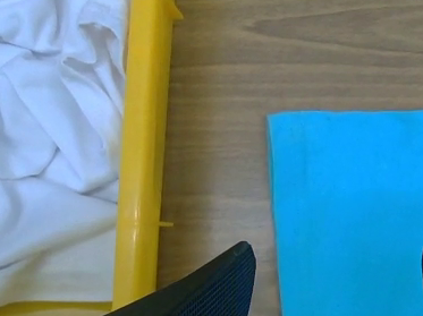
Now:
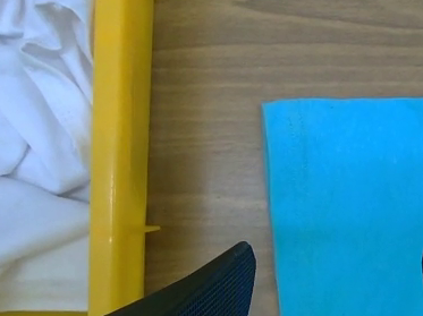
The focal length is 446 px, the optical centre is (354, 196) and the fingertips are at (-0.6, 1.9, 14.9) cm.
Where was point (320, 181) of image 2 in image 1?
[318, 184]
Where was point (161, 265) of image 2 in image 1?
[172, 260]
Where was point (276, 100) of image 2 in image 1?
[280, 112]
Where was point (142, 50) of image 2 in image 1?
[163, 66]
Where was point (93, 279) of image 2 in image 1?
[118, 269]
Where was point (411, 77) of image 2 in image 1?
[398, 93]
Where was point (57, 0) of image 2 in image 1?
[98, 21]
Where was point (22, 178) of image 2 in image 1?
[49, 178]
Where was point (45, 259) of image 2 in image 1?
[68, 253]
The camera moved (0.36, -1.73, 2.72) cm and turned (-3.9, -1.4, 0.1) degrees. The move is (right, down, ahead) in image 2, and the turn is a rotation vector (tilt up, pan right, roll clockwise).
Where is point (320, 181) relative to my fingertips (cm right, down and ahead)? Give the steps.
Match in image 1: (318, 184)
Lens distortion: small
With the camera's turn undone = (318, 184) rotated by (3.9, 1.4, -0.1) degrees = (329, 154)
Parallax in y = 154 - 181 = -27 px
Pixels from centre = 154 - 196 = -42 px
Depth = (focal length · move down - pixels from centre · move ahead) / parallax = (446 · (-1.73) - (-42) · 2.72) / (-27) = (-771.58 - (-114.24)) / (-27) = -657.34 / (-27) = 24.3 cm
Right of the camera = (x - centre x) · depth / focal length = (320 - 354) · 24.3 / 446 = -1.9 cm
Down from the camera = (y - centre y) · depth / focal length = (181 - 196) · 24.3 / 446 = -0.8 cm
From the fingertips = (right, down, depth) - fingertips = (-1.9, -0.8, 24.3) - (-0.6, 1.9, 14.9) = (-1.3, -2.7, 9.4) cm
Would closing now pinch that exact spot? no
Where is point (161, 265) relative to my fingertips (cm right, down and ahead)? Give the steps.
Match in image 1: (172, 260)
Lens distortion: small
With the camera's turn undone = (172, 260) rotated by (3.9, 1.4, -0.1) degrees = (186, 229)
Parallax in y = 229 - 265 = -36 px
Pixels from centre = 229 - 196 = 33 px
Depth = (focal length · move down - pixels from centre · move ahead) / parallax = (446 · (-1.73) - 33 · 2.72) / (-36) = (-771.58 - 89.76) / (-36) = -861.34 / (-36) = 23.9 cm
Right of the camera = (x - centre x) · depth / focal length = (161 - 354) · 23.9 / 446 = -10.3 cm
Down from the camera = (y - centre y) · depth / focal length = (265 - 196) · 23.9 / 446 = 3.7 cm
From the fingertips = (right, down, depth) - fingertips = (-10.3, 3.7, 23.9) - (-0.6, 1.9, 14.9) = (-9.7, 1.8, 9.0) cm
Would closing now pinch that exact spot? no
